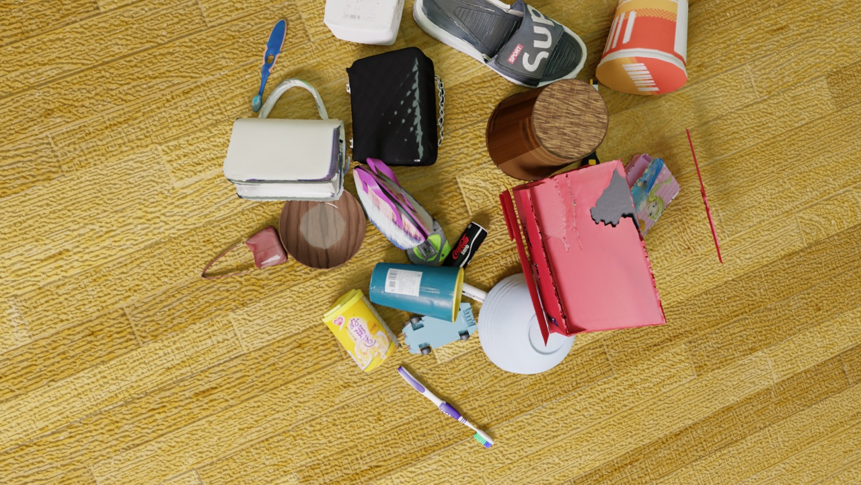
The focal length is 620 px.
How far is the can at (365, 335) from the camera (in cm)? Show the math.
Opposite edges: (338, 299), (385, 360)
Physical size ≈ 10.9 cm
Apparent size = √((385 − 338)² + (360 − 299)²) = 77 px
Depth = focal length × physical size / apparent size = 620 × 10.9 / 77 = 87.8 cm
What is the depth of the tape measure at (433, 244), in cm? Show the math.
Opposite edges: (440, 226), (411, 262)
Physical size ≈ 6.7 cm
Apparent size = √((440 − 411)² + (262 − 226)²) = 46 px
Depth = focal length × physical size / apparent size = 620 × 6.7 / 46 = 90.3 cm
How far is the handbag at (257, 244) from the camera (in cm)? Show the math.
Opposite edges: (201, 277), (281, 241)
Physical size ≈ 12.2 cm
Apparent size = √((281 − 201)² + (277 − 241)²) = 88 px
Depth = focal length × physical size / apparent size = 620 × 12.2 / 88 = 86.0 cm
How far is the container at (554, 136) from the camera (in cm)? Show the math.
Opposite edges: (487, 149), (607, 110)
Physical size ≈ 17.2 cm
Apparent size = √((607 − 487)² + (149 − 110)²) = 126 px
Depth = focal length × physical size / apparent size = 620 × 17.2 / 126 = 84.6 cm
